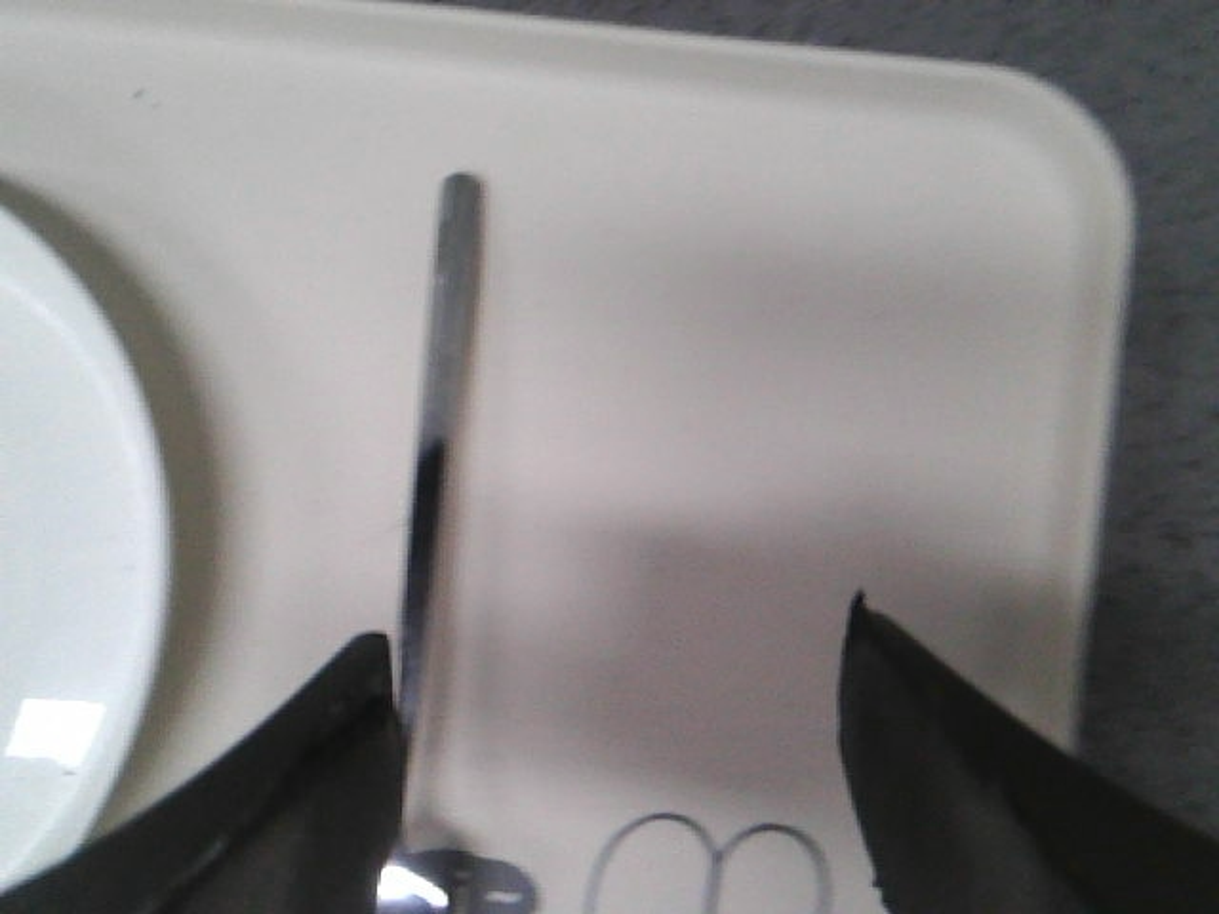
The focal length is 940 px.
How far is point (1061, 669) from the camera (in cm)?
19.4
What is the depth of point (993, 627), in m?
0.195
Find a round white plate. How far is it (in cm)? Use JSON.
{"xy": [82, 486], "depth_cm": 19.6}
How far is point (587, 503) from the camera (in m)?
0.199
